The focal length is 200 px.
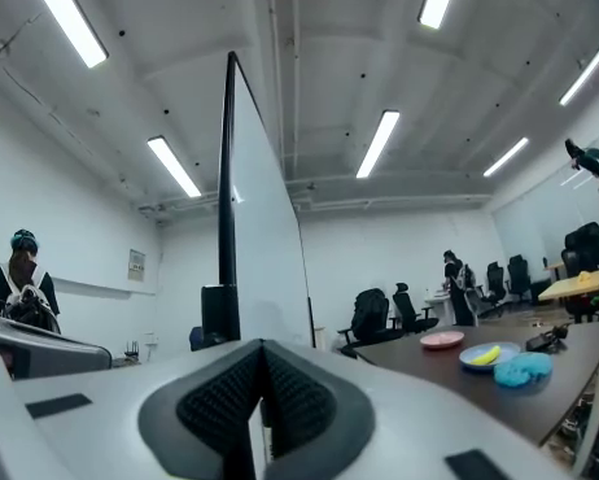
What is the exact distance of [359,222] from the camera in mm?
3927

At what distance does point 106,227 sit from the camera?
2.15 meters

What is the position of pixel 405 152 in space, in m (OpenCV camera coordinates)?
(2.168, -1.737, 3.633)

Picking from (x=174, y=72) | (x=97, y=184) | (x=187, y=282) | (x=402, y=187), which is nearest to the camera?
(x=174, y=72)

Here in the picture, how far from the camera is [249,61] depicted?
1.60 meters

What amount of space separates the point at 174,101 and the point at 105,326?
333.2 cm

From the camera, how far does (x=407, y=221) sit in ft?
13.14

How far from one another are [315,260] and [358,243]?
90.8 cm

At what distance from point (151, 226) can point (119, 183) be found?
4.180 feet

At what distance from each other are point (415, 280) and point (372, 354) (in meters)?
3.11

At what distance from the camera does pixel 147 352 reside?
2622mm

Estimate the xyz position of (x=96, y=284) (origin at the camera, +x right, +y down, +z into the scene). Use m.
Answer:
(-2.854, 0.651, 1.840)

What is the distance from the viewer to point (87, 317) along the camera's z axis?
1618 millimetres

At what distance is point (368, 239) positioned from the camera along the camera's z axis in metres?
3.83

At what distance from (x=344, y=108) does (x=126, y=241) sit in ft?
13.51

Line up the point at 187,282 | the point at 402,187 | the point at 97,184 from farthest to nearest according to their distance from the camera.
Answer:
1. the point at 402,187
2. the point at 187,282
3. the point at 97,184

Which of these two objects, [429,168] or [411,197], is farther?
[429,168]

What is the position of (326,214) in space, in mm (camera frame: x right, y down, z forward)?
(539, -506, 3943)

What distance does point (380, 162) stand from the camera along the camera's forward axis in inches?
151.01

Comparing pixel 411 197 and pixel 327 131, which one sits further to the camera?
pixel 411 197

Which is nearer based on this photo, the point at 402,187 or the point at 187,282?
the point at 187,282

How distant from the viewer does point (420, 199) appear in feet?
11.71

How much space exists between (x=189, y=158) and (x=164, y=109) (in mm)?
943
